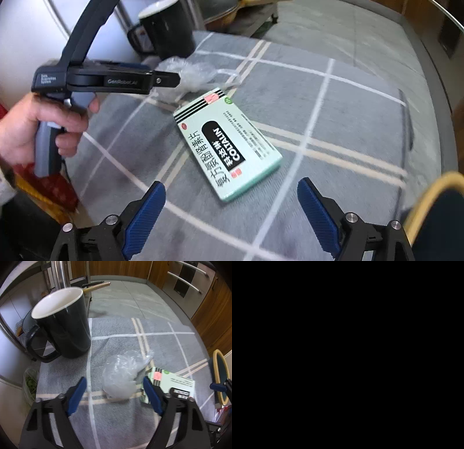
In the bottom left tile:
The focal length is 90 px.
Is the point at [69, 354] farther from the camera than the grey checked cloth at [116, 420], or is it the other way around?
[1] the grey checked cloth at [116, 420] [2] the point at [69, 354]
[2]
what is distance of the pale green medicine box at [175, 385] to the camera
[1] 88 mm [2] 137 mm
[2]
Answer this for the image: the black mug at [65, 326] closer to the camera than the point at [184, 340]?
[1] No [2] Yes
[2]
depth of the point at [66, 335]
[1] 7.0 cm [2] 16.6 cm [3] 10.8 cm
[3]
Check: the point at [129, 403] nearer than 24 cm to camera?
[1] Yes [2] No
[1]
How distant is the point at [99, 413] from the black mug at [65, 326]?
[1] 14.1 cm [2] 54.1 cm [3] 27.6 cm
[1]
